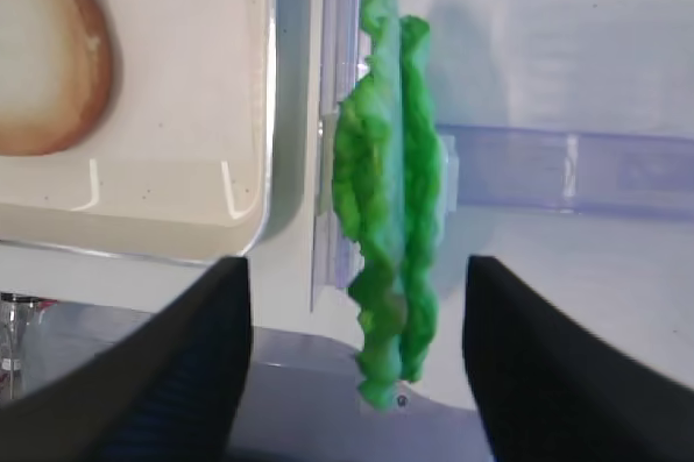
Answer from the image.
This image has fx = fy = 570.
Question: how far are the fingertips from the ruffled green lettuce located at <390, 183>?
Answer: About 1.0 inches from the ruffled green lettuce located at <390, 183>.

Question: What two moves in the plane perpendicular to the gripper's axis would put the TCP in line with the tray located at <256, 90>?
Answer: 1.7 inches to the left and 0.5 inches up, then it's aligned.

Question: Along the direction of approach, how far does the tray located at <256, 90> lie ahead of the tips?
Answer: It's 5.5 inches.

